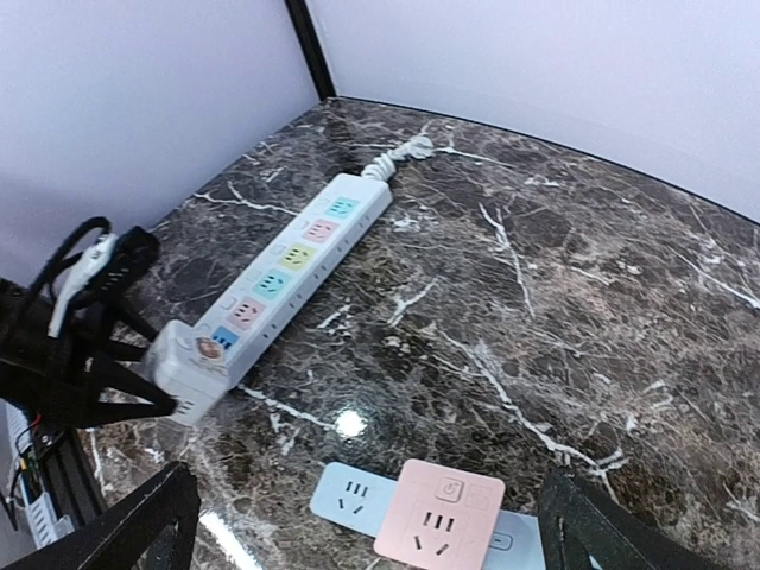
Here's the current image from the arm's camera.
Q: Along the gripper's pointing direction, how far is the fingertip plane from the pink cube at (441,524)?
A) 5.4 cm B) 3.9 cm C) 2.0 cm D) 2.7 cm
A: A)
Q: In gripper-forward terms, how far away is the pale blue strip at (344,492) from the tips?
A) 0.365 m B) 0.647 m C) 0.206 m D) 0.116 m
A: D)
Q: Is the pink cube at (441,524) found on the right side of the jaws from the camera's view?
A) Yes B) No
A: A)
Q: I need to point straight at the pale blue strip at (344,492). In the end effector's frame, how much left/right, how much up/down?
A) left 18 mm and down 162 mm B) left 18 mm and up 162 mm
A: A)
